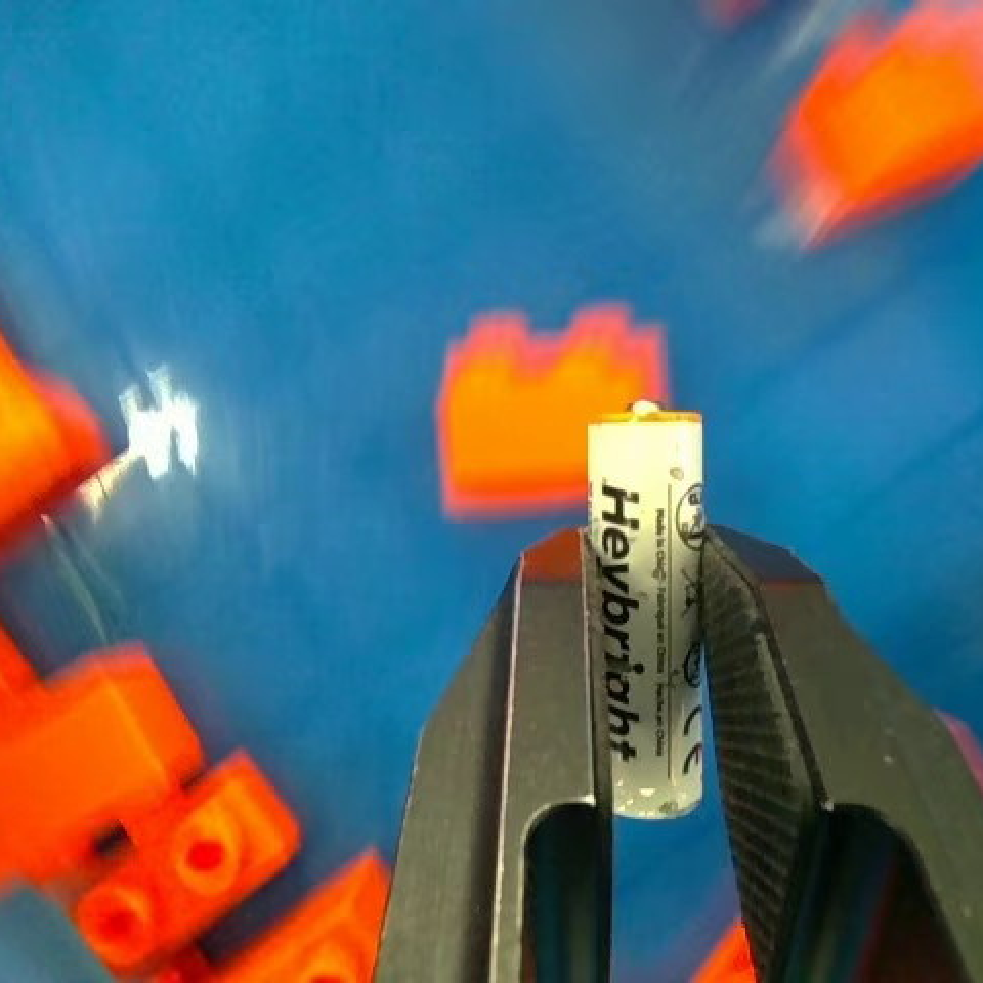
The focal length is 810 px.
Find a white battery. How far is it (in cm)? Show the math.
Pixel: (644, 615)
Edges: (644, 406), (654, 817)
Size in the image = √((654 - 644)² + (817 - 406)²) = 411 px
True size ≈ 5.1 cm
Distance from the camera = focal length × true size / size in the image = 810 × 5.1 / 411 = 10.1 cm
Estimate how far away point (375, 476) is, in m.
0.15
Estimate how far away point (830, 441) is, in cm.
15.2
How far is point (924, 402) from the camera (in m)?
0.15
